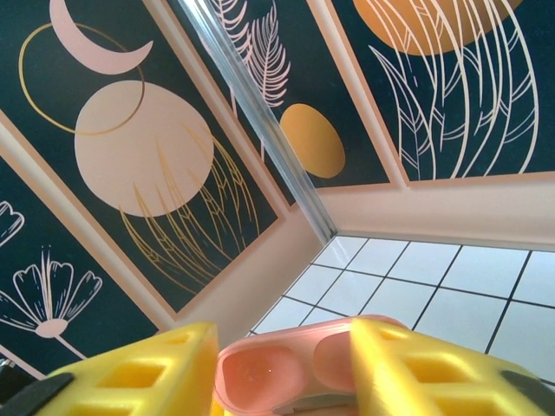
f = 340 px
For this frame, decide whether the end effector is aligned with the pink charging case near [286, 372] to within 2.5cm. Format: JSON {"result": true}
